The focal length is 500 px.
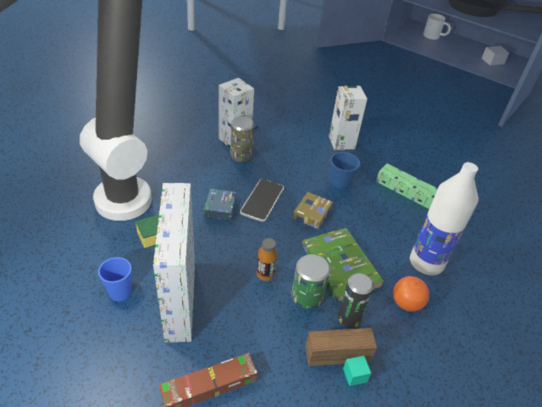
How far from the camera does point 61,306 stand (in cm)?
108.0

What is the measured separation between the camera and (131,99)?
1.101m

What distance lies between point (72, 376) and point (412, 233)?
0.872 metres

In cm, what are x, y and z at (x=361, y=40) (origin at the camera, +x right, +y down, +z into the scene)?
(38.0, -68.6, 207.6)

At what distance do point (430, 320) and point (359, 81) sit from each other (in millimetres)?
1031

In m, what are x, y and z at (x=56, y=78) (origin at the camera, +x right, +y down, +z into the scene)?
(-0.737, -0.429, 1.717)

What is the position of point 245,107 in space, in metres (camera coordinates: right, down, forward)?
(-0.074, -0.277, 1.430)

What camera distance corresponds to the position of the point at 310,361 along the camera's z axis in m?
1.007

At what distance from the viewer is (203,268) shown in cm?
118.0

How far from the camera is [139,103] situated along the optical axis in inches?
64.94

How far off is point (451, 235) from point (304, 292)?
1.179 feet

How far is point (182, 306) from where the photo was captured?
95.0 cm

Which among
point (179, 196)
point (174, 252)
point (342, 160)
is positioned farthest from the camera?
point (342, 160)

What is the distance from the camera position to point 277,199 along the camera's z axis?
1.360 metres

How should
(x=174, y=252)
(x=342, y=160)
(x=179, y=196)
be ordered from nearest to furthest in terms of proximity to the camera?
(x=174, y=252)
(x=179, y=196)
(x=342, y=160)

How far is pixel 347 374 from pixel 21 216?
0.879m

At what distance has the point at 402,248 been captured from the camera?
1270mm

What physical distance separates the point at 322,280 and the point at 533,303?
543 millimetres

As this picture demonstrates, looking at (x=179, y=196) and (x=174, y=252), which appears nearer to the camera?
(x=174, y=252)

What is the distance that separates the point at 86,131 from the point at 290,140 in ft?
2.077

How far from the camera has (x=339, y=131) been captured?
1495 millimetres
